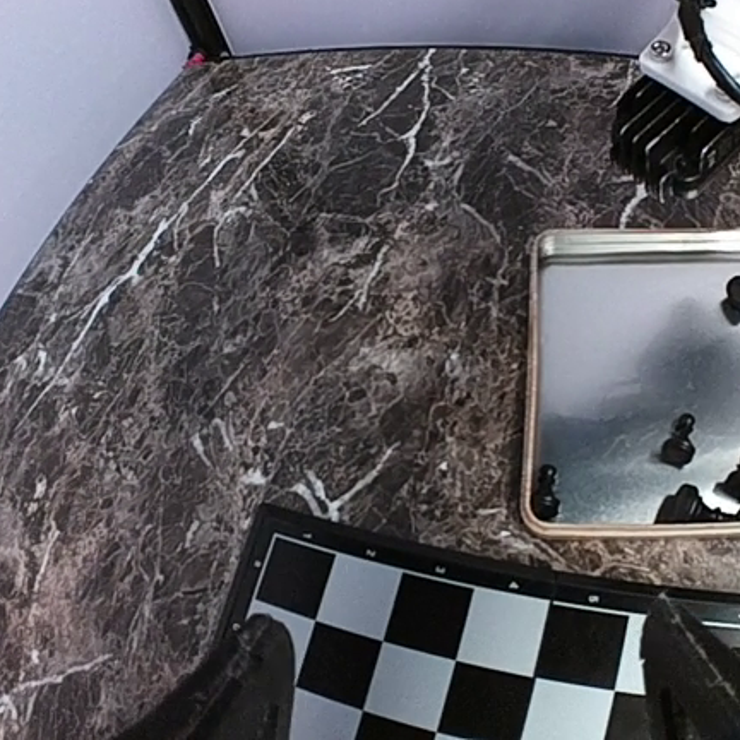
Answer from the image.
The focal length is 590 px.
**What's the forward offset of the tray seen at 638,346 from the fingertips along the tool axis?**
About 20.2 centimeters.

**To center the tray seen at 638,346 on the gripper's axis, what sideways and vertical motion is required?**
It's 9.0 centimeters to the right and 3.9 centimeters down.

